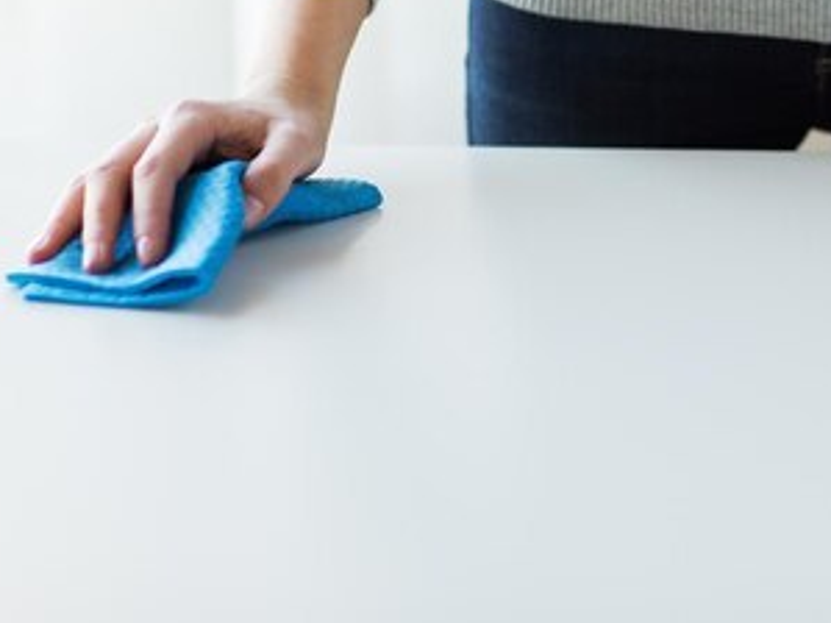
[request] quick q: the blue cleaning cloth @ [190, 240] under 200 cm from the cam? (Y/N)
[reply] Y
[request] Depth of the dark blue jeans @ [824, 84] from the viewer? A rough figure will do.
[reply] 163 cm
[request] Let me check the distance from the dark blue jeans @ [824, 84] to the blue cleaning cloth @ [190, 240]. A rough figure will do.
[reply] 46 cm
